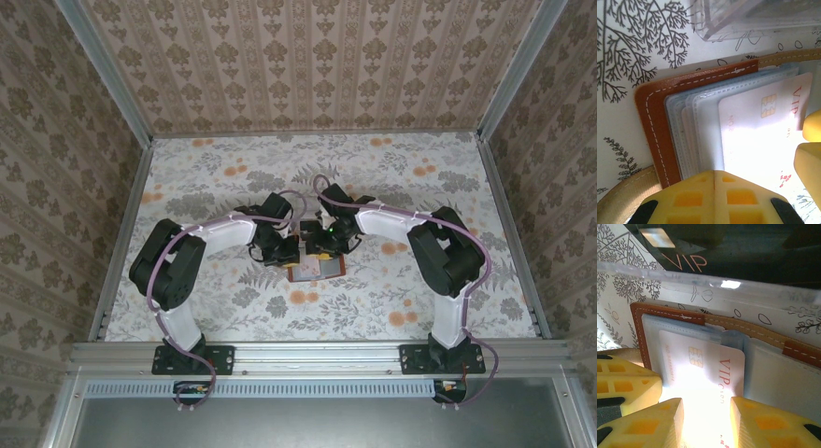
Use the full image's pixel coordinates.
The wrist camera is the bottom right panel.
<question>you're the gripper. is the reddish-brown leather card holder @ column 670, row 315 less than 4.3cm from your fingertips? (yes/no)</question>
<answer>No</answer>
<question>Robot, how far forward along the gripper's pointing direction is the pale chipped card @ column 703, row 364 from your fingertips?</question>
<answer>1.3cm.</answer>
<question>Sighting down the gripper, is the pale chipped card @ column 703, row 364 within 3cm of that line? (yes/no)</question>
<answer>Yes</answer>
